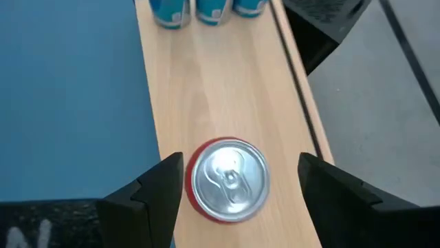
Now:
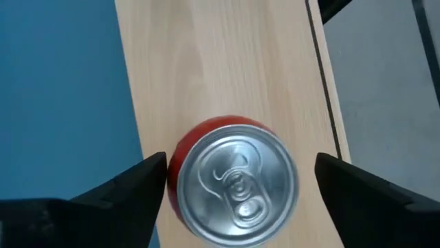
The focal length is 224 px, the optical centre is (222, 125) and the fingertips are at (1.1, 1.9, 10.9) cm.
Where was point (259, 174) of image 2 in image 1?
[243, 169]
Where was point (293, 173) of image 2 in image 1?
[266, 170]
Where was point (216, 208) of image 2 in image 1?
[217, 194]
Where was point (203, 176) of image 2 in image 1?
[208, 172]
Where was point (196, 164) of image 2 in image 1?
[204, 164]
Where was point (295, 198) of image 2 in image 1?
[268, 186]
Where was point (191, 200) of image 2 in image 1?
[201, 189]
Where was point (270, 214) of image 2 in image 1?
[252, 195]
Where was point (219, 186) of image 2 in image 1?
[219, 179]
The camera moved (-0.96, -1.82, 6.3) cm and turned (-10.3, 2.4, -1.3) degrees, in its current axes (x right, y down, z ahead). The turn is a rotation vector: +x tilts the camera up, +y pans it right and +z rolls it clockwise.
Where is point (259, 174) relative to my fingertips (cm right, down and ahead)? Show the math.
Match in image 1: (243, 169)
Lens distortion: small
With the camera's turn undone = (243, 169) rotated by (10.3, -2.4, 1.3) degrees = (233, 128)
Disparity in y = 128 − 174 = -46 px
Pixels from centre = 128 − 125 = 3 px
Depth = (focal length × move down − pixels from centre × move ahead) ÷ disparity = (224 × (-1.82) − 3 × 6.3) ÷ (-46) = (-407.68 − 18.9) ÷ (-46) = -426.58 ÷ (-46) = 9.3 cm
Right of the camera = (x − centre x) × depth ÷ focal length = (259 − 222) × 9.3 ÷ 224 = 1.5 cm
Down from the camera = (y − centre y) × depth ÷ focal length = (174 − 125) × 9.3 ÷ 224 = 2.0 cm
Offset = (right, down, depth) − fingertips = (1.5, 2.0, 9.3) − (1.1, 1.9, 10.9) = (0.4, 0.1, -1.6) cm
Between the fingers? yes
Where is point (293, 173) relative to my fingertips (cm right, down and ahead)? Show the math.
Match in image 1: (266, 170)
Lens distortion: small
With the camera's turn undone = (266, 170) rotated by (10.3, -2.4, 1.3) degrees = (255, 130)
Disparity in y = 130 − 173 = -43 px
Pixels from centre = 130 − 125 = 5 px
Depth = (focal length × move down − pixels from centre × move ahead) ÷ disparity = (224 × (-1.82) − 5 × 6.3) ÷ (-43) = (-407.68 − 31.5) ÷ (-43) = -439.18 ÷ (-43) = 10.2 cm
Right of the camera = (x − centre x) × depth ÷ focal length = (293 − 222) × 10.2 ÷ 224 = 3.2 cm
Down from the camera = (y − centre y) × depth ÷ focal length = (173 − 125) × 10.2 ÷ 224 = 2.2 cm
Offset = (right, down, depth) − fingertips = (3.2, 2.2, 10.2) − (1.1, 1.9, 10.9) = (2.1, 0.3, -0.7) cm
Between the fingers? maybe
